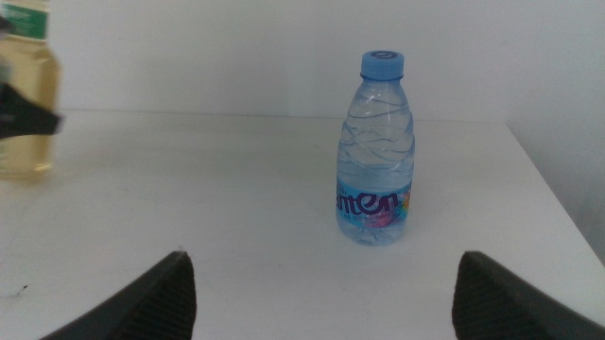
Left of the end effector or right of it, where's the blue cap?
Right

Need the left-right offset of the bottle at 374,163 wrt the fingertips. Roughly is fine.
Right: 52 mm

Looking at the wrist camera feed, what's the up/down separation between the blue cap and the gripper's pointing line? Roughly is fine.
Up: 40 mm

